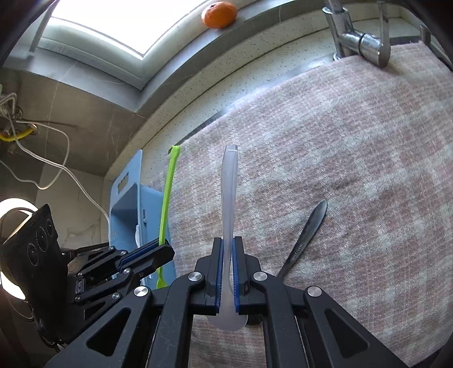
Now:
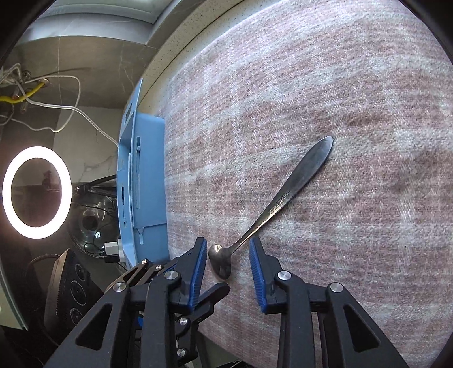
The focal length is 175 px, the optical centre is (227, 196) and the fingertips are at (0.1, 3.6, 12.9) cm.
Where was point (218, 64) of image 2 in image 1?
[223, 145]
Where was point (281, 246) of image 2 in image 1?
[304, 281]
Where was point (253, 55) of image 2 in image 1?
[257, 140]
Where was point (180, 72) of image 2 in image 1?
[181, 148]
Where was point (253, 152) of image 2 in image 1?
[269, 219]
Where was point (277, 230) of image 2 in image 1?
[299, 270]
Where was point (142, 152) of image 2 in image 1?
[148, 224]
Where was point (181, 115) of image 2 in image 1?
[188, 190]
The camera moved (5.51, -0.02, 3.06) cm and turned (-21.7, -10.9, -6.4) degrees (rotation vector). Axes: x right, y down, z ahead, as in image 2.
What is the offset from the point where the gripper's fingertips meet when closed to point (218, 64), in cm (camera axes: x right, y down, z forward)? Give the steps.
In image 1: (223, 145)
Lens distortion: large, but it mostly cancels out here
With the camera's turn undone = (223, 145) rotated by (21.7, 10.9, 6.4) degrees = (271, 59)
Parallax in x = 271 - 218 = 53 px
Pixels from centre = 271 - 227 = 44 px
Depth = (focal length · move right - pixels from centre · move ahead) / parallax = (175 · 5.51 - 44 · 3.06) / 53 = (964.25 - 134.64) / 53 = 829.61 / 53 = 15.7 cm
Right of the camera ≈ -1.0 cm
Down from the camera ≈ -15.0 cm
From the fingertips = (right, down, depth) - fingertips = (-1.0, -15.0, 15.7) - (0.1, 3.6, 12.9) = (-1.1, -18.6, 2.8) cm
If I closed now, would that point be between the fingertips? no
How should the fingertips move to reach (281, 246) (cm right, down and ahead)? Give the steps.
In image 1: (304, 281)
Lens distortion: too large to triangulate
Depth by eye ≈ 11.3 cm
Right of the camera ≈ 3.7 cm
Down from the camera ≈ 3.4 cm
From the fingertips = (right, down, depth) - fingertips = (3.7, 3.4, 11.3) - (0.1, 3.6, 12.9) = (3.6, -0.2, -1.6) cm
If I closed now, would that point be between the fingertips? maybe
